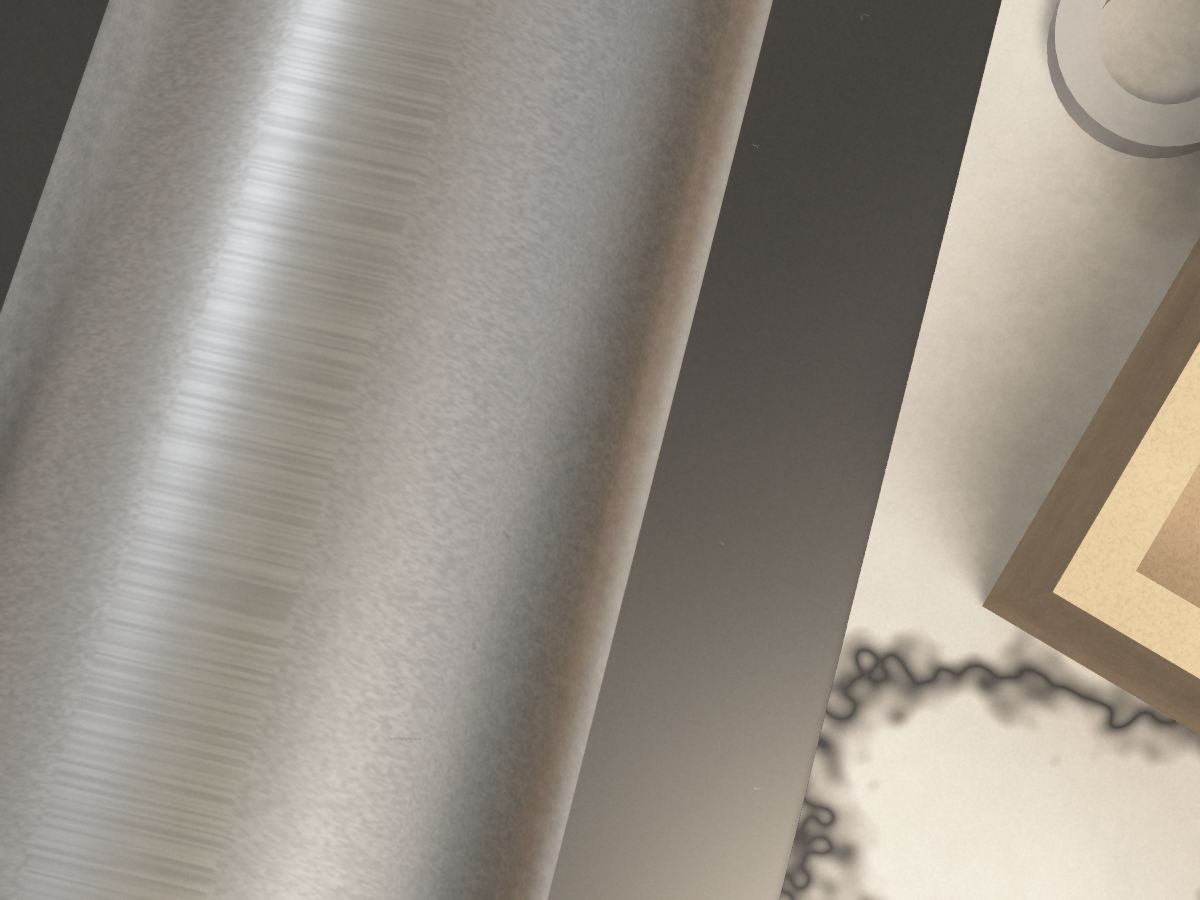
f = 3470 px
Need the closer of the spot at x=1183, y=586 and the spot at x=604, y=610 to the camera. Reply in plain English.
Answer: The spot at x=604, y=610, it seems.
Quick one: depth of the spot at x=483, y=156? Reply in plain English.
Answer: 37.0 cm.
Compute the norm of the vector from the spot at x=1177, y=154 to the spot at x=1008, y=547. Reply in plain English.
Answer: Close to 10.0 cm.
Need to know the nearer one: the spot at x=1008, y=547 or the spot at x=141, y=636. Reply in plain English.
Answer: The spot at x=141, y=636, by the look of it.
